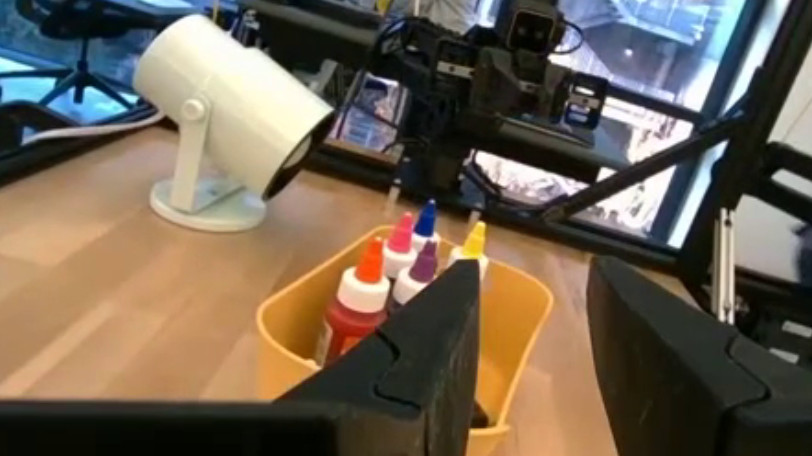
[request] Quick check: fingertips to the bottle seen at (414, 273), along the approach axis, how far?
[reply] 0.219 meters.
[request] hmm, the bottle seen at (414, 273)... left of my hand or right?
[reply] Left.
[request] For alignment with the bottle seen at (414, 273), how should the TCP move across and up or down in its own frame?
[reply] Left 0.052 meters, down 0.120 meters.
